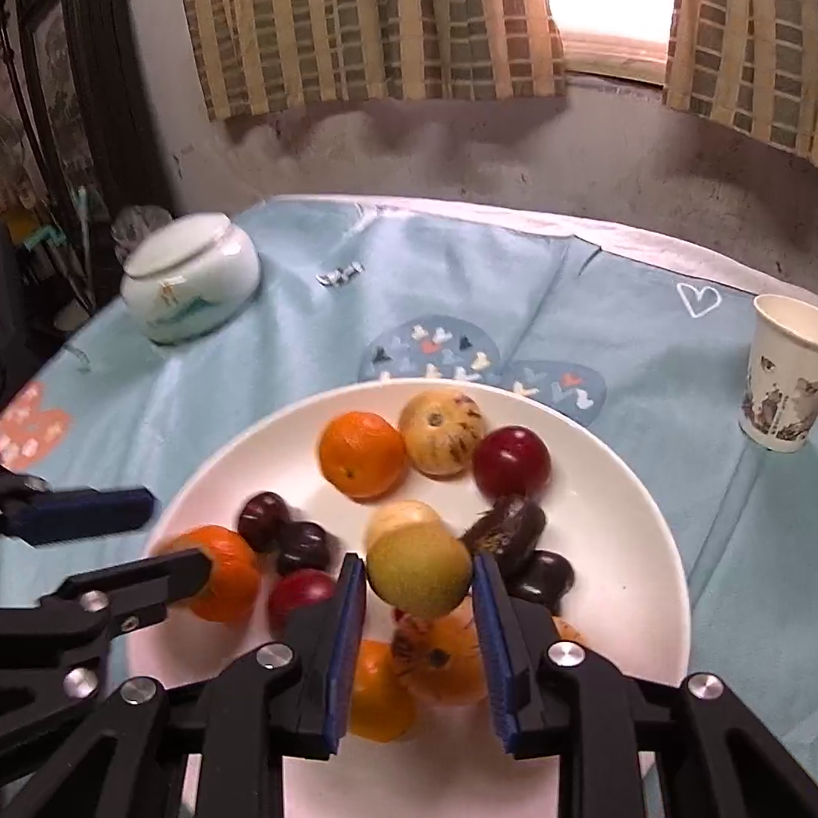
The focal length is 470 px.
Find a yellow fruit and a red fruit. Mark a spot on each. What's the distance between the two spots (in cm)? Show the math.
Yellow fruit: pixel (442, 424), depth ≈ 23.3 cm
Red fruit: pixel (510, 458), depth ≈ 21.5 cm
Difference in the image plane ≈ 3.5 cm
Depth difference = 23.3 - 21.5 = 1.8 cm
Straight-line distance = √(difference in the image plane² + depth difference²) = √(3.5² + 1.8²) = 3.9 cm
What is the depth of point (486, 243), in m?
0.411
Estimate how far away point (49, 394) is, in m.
0.353
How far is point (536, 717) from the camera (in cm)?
6.7
